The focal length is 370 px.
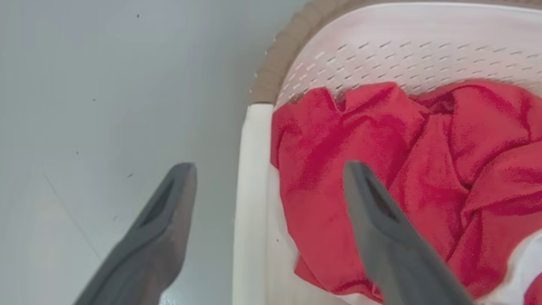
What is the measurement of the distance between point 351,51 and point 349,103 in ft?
0.137

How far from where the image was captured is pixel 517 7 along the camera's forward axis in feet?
0.548

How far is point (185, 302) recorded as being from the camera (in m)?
0.251

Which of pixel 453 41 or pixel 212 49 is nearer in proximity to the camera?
pixel 453 41

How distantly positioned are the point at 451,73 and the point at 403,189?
8.1cm

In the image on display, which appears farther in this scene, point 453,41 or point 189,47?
point 189,47

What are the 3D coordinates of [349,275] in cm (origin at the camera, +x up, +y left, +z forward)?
(-7.8, -4.9, 23.5)

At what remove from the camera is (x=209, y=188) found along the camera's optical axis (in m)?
0.255

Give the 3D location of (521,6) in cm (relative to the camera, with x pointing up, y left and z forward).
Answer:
(6.8, -11.6, 16.7)

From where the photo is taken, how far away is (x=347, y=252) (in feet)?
0.772

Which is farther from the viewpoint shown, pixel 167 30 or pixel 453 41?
pixel 167 30

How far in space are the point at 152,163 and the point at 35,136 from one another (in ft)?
0.258

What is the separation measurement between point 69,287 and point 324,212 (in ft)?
0.570

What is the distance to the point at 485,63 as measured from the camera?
8.71 inches

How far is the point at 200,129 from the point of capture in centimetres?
26.8

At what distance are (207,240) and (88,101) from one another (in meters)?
0.127

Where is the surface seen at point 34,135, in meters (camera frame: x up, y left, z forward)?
(0.012, 0.160, 0.250)

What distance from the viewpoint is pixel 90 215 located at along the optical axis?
0.830ft

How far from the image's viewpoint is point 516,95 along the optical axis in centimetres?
23.7

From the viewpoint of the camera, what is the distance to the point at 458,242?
8.80 inches

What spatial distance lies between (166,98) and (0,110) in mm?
108
